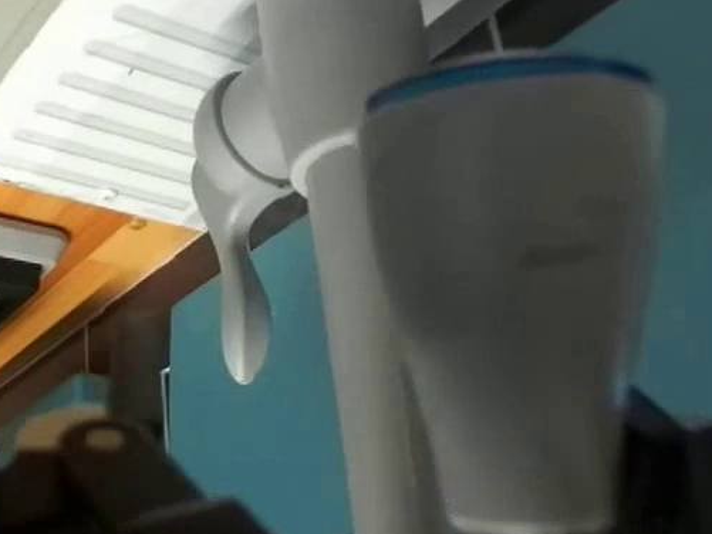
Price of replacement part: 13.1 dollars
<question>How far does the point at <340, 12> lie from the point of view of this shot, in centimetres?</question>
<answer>Around 26.1 centimeters.</answer>
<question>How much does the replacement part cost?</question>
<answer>13.1 dollars</answer>
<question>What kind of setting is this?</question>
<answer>Indoors, by a ribbed white surface and wood</answer>
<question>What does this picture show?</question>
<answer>A close view of a pale grey tapered object with a blue rim, next to a grey post with a curved lever-like part, with a ribbed white surface and a teal area behind.</answer>
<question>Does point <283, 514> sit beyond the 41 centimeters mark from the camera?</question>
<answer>No.</answer>
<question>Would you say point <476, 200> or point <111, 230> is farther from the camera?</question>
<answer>Point <111, 230>.</answer>
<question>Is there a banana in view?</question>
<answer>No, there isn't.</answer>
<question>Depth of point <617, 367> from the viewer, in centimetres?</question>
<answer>Around 14.4 centimeters.</answer>
